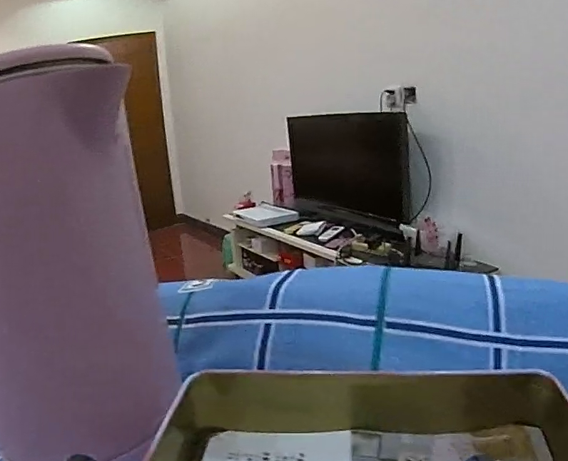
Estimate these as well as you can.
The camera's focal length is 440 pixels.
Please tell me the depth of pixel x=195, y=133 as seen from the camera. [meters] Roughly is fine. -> 3.73
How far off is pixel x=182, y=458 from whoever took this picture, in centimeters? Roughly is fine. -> 20
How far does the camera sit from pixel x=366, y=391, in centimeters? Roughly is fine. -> 22
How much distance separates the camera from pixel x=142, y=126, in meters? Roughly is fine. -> 4.12
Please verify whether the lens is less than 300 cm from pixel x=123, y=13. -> no
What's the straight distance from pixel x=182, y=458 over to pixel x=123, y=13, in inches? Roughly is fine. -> 182
